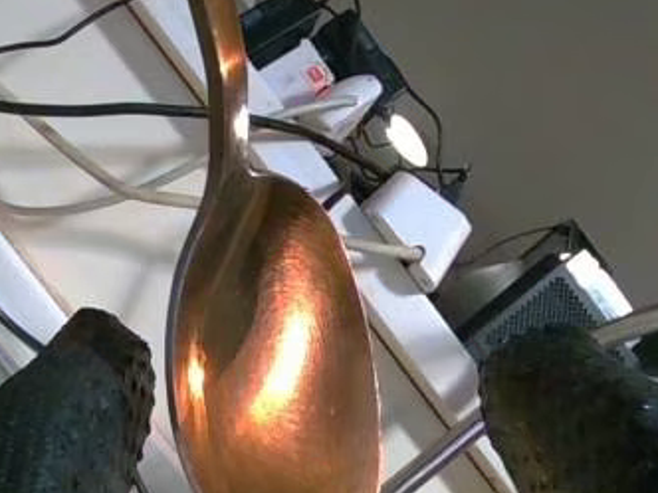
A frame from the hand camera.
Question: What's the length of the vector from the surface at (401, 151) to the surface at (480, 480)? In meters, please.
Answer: Around 0.256 m.

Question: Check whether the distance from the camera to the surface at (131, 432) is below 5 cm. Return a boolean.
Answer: False

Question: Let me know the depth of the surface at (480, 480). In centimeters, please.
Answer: Around 58.8 cm.

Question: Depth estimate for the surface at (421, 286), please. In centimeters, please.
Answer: Around 55.5 cm.

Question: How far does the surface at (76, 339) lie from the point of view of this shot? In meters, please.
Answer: Around 0.091 m.

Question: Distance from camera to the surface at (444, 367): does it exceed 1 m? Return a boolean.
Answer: False

